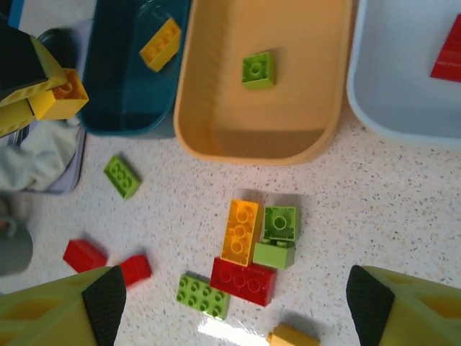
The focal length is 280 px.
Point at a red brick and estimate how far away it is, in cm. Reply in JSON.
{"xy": [244, 282], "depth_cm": 28.0}
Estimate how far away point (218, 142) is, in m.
0.34
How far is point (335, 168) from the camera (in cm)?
27.7
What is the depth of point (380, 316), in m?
0.07
